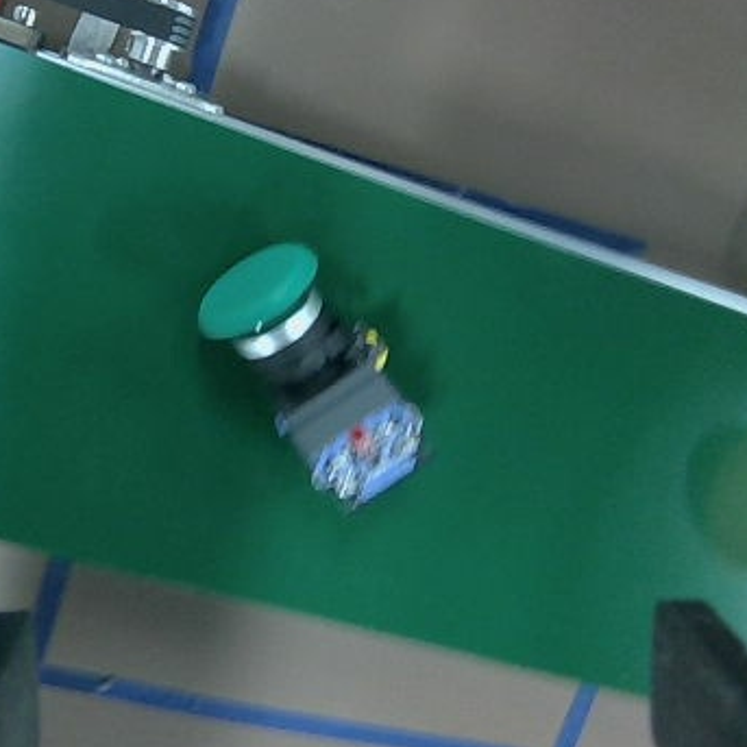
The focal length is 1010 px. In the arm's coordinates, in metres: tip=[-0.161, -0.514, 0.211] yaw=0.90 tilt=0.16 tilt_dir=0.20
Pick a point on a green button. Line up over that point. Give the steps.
Green button: at (253, 297)
Going straight down, the gripper lands at: (241, 355)
Offset right in the picture ~ 0.004 m
Offset up in the picture ~ 0.019 m
Picture right, in the arm's axes = (cos(yaw), sin(yaw)) = (cos(0.90), sin(0.90)) = (0.622, 0.783)
Picture up, in the arm's axes = (-sin(yaw), cos(yaw)) = (-0.783, 0.622)
Move = offset right * picture right + offset up * picture up = 0.004 * (0.622, 0.783) + 0.019 * (-0.783, 0.622) = (-0.012, 0.015) m
New position = tip + move = (-0.161, -0.514) + (-0.012, 0.015) = (-0.173, -0.499) m
Distance to move = sqrt((-0.012)**2 + 0.015**2) = 0.019 m
Lined up to begin with (within 0.02 m)? 0.019 < 0.02, so yes
